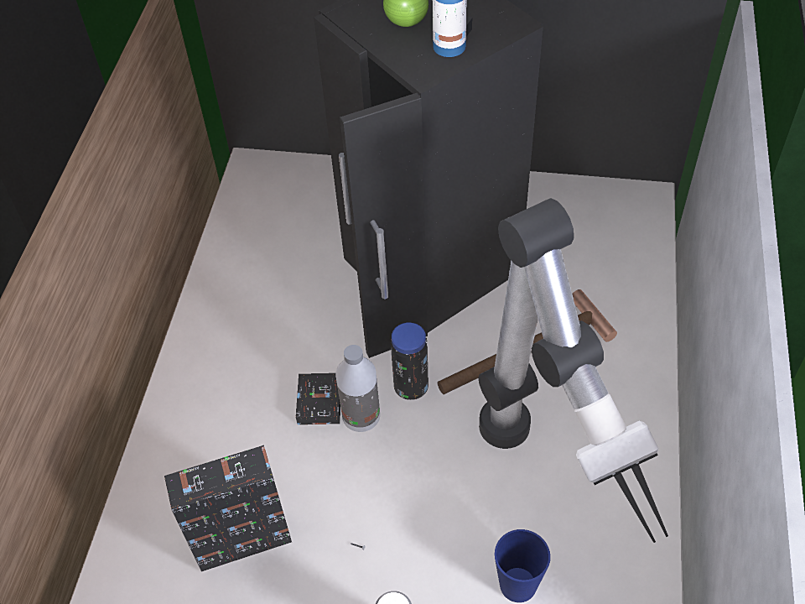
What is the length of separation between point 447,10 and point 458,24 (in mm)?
30

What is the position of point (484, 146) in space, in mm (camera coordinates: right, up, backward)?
(127, 242, -1564)

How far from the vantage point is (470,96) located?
1460mm

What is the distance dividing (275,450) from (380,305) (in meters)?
0.30

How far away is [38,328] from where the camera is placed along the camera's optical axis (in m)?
1.48

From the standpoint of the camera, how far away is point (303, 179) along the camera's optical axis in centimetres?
207.9

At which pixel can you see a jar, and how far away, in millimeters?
(409, 361), 1642 millimeters

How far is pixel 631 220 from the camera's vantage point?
198.0 cm

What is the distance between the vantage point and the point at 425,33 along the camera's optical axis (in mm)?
1465

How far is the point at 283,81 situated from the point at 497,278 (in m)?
0.58

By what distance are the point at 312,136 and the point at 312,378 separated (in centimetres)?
58.7

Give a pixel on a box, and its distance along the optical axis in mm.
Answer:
(318,399), 1718 mm

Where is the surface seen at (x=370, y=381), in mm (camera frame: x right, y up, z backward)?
(-52, -127, -1608)

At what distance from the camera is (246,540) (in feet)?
5.04

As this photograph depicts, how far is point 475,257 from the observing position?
1.77 meters

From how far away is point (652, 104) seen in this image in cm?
188.8

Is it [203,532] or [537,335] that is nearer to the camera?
[203,532]

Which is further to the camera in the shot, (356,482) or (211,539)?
(356,482)

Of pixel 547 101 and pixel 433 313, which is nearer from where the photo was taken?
pixel 433 313
